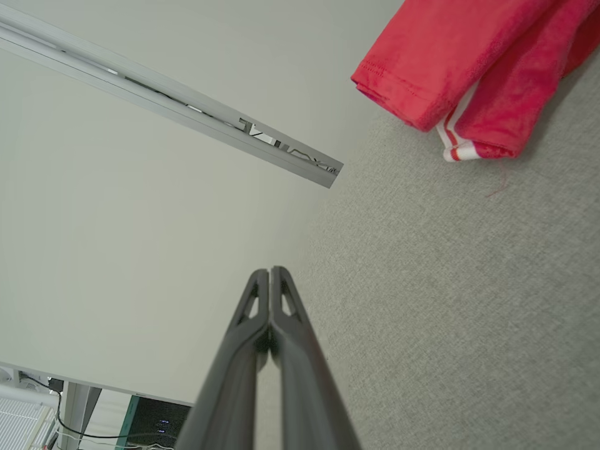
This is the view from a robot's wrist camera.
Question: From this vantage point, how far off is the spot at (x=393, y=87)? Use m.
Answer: 0.236 m

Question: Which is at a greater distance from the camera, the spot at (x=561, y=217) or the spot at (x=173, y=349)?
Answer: the spot at (x=173, y=349)

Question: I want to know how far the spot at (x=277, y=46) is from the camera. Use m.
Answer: 0.614 m

